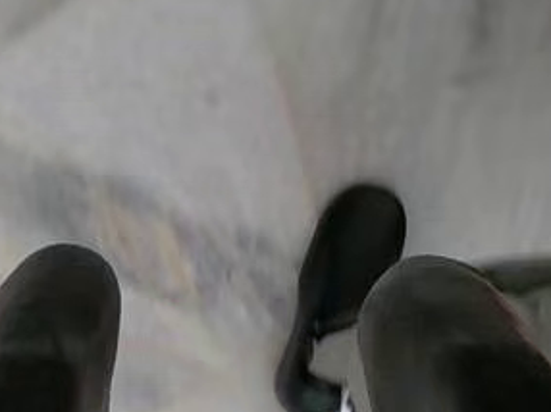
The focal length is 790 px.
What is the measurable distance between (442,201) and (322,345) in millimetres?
151

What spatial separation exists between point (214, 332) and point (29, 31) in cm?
29.1

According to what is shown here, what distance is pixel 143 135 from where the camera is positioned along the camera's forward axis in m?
0.640

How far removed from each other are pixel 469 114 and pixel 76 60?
0.319 metres

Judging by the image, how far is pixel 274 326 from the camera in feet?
2.120

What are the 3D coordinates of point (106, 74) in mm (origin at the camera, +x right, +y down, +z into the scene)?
(-139, -107, 638)

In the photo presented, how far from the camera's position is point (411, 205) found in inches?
25.47

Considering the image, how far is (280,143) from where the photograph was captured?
64.3 cm

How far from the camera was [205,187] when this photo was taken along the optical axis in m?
0.642

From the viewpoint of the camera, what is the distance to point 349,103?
64.4 centimetres

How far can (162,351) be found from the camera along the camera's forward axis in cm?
64.4

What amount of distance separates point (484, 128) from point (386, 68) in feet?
0.299

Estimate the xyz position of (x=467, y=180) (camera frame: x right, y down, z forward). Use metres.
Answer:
(0.150, -0.019, 0.648)

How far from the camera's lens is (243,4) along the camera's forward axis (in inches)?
25.18

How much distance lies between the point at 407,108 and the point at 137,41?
0.223m

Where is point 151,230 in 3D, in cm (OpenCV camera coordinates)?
(-10.4, 2.0, 64.1)

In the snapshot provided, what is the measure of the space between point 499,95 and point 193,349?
31.9cm

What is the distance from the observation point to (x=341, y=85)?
0.643m
